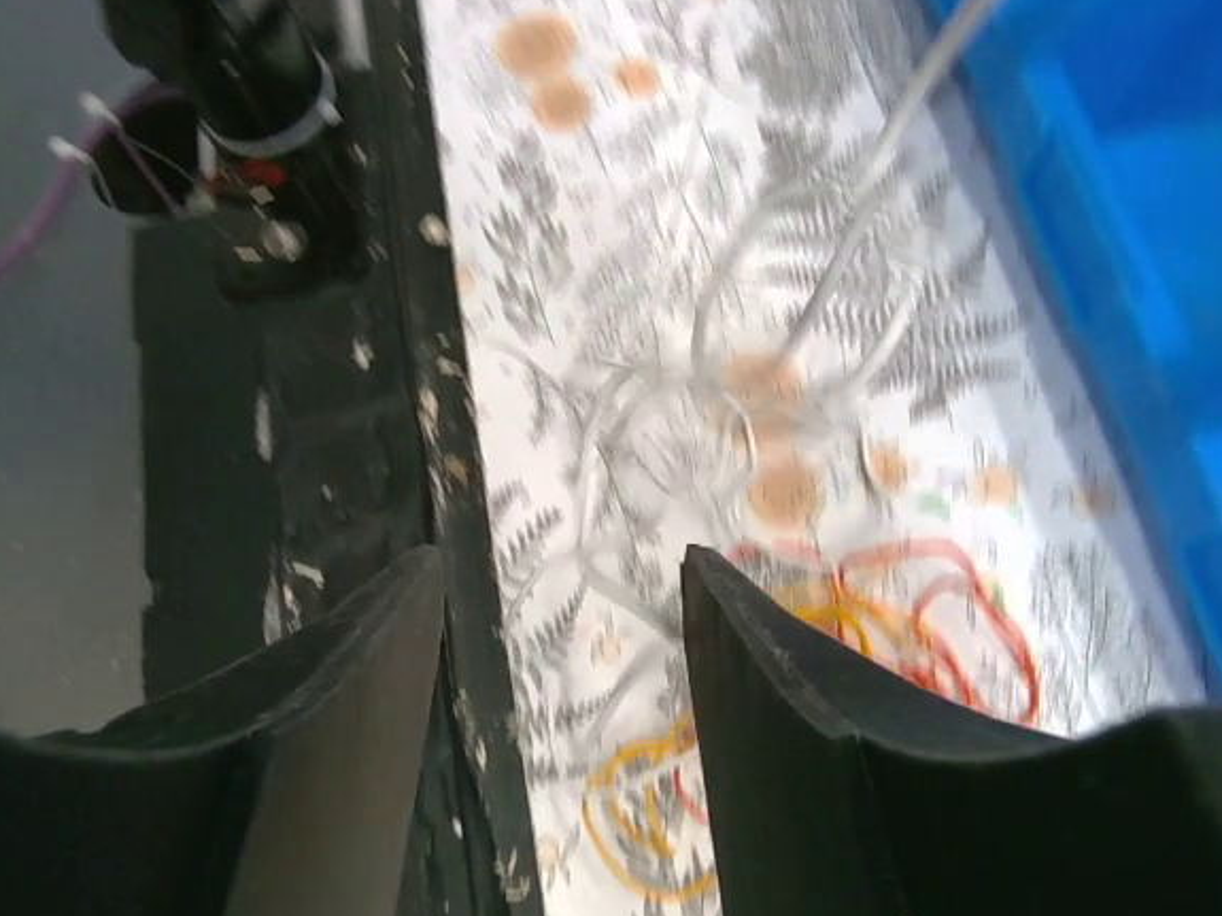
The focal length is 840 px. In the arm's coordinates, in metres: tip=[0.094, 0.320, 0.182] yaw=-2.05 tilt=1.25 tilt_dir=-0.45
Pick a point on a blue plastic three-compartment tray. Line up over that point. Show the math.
Blue plastic three-compartment tray: pixel (1108, 73)
Going straight down, the gripper lands at: (612, 680)
Error right in the image ≈ 0.200 m
Error up in the image ≈ 0.221 m
Image right, in the arm's axes = (cos(yaw), sin(yaw)) = (cos(-2.05), sin(-2.05)) = (-0.461, -0.887)
Image up, in the arm's axes = (-sin(yaw), cos(yaw)) = (0.887, -0.461)
Move = error right · image right + error up · image up = 0.200 · (-0.461, -0.887) + 0.221 · (0.887, -0.461) = (0.104, -0.279) m
Target = tip + move = (0.094, 0.320) + (0.104, -0.279) = (0.198, 0.041) m
Length of the move = √(0.104² + (-0.279)²) = 0.298 m
Already lined up (within 0.02 m)? 0.298 ≥ 0.02, so no
